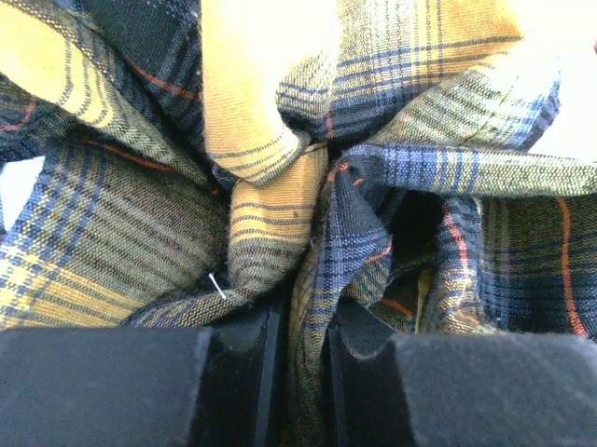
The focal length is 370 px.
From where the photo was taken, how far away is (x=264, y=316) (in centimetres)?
8.8

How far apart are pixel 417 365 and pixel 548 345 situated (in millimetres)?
12

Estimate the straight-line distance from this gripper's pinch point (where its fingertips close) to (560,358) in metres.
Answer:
0.120

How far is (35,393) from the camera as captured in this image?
30 mm

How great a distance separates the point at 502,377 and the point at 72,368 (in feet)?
0.123

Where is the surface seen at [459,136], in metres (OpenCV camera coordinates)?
(0.039, -0.023, 0.092)

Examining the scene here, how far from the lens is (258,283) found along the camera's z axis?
0.095 metres

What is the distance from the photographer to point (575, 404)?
3.0 centimetres

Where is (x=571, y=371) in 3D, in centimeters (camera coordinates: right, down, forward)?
(2.3, 1.3, 3.2)

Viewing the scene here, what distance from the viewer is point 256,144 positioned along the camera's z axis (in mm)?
90

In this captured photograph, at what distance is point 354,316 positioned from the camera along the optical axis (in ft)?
0.295

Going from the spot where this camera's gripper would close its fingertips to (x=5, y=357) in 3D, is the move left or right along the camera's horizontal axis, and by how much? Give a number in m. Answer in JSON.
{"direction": "left", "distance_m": 0.026}

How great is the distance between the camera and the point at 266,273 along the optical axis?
0.314 feet

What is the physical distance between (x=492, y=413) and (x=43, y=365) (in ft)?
0.126

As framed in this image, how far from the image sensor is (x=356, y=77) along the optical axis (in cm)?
9.9

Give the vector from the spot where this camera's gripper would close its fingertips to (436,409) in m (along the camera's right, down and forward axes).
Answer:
(0.012, -0.003, -0.119)

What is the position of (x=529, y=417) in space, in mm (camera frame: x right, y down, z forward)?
(18, 16, 29)

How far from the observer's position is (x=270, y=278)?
96 millimetres

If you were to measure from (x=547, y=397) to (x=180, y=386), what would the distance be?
0.032 metres
